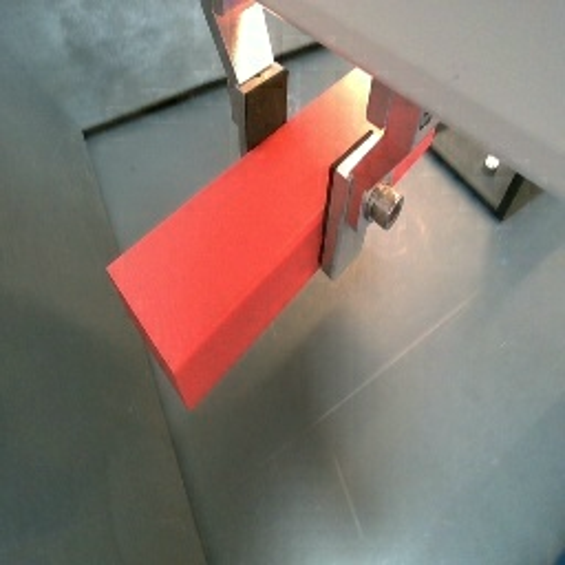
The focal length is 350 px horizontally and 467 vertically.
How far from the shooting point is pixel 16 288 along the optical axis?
5.95 inches

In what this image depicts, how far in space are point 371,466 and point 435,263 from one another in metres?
0.117

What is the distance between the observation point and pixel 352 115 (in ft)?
0.477

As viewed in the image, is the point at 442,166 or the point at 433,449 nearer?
the point at 433,449

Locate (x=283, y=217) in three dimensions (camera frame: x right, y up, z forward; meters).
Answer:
(0.003, 0.017, 0.119)

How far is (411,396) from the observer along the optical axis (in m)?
0.191

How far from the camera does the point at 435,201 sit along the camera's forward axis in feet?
0.862

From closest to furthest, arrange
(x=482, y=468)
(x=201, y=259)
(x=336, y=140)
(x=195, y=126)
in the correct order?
(x=201, y=259) < (x=336, y=140) < (x=482, y=468) < (x=195, y=126)

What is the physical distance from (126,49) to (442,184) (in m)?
0.277

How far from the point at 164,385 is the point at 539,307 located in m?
0.235

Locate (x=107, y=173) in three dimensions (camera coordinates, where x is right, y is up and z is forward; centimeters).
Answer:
(-13.5, 6.7, 27.4)

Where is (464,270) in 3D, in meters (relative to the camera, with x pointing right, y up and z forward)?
(0.128, 0.007, 0.232)

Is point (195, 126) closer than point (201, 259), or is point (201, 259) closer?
point (201, 259)

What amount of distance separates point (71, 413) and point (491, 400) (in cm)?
20.8

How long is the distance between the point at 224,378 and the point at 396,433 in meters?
0.095

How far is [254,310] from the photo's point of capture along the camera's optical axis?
114 mm

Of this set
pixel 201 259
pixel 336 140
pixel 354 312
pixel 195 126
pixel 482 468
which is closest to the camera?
pixel 201 259

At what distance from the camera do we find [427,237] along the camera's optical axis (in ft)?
0.805

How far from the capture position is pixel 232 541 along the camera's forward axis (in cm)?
15.7

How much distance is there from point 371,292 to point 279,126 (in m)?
0.113

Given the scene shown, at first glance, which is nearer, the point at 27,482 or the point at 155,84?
the point at 27,482

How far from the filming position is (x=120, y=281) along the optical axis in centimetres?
10.5

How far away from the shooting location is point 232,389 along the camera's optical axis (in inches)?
7.53
